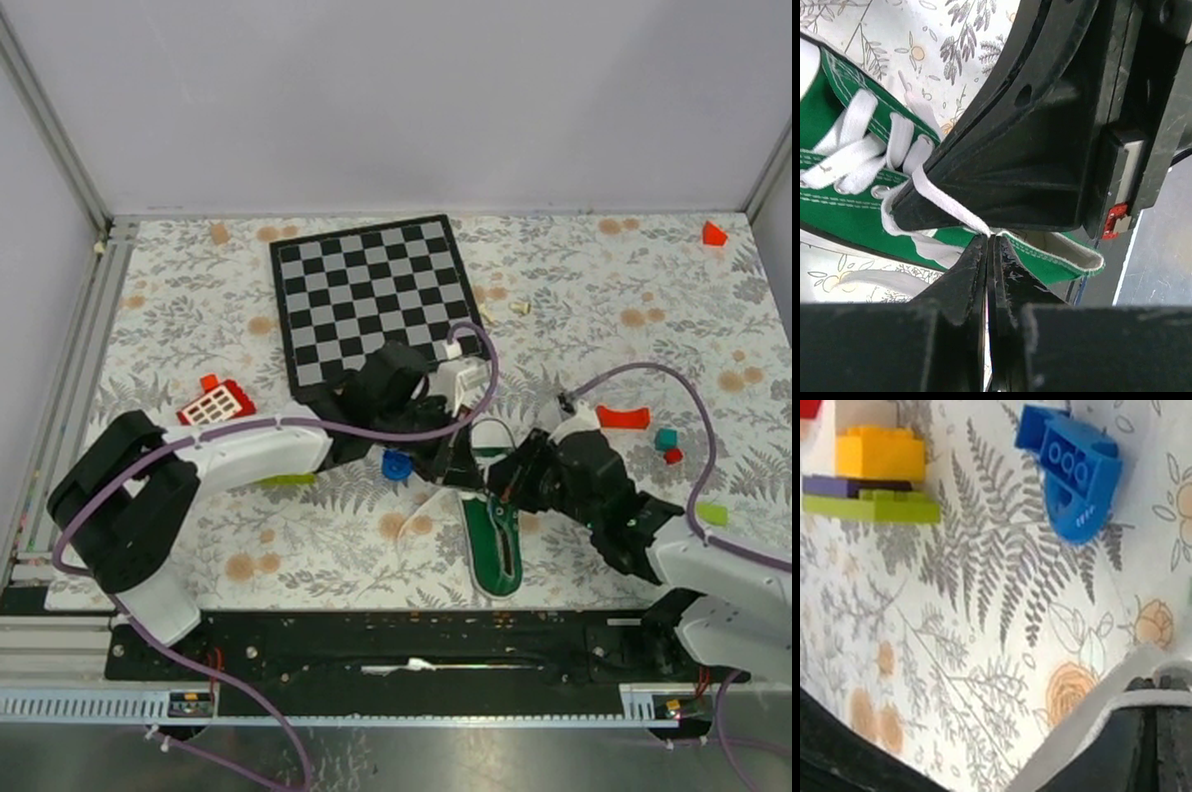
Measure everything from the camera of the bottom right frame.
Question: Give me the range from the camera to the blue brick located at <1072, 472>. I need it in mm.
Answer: 246 mm

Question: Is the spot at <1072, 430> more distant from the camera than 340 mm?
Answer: No

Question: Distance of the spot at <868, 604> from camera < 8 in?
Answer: No

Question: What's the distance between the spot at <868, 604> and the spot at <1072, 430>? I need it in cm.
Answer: 23 cm

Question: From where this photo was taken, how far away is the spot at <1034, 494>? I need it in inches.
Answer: 12 in

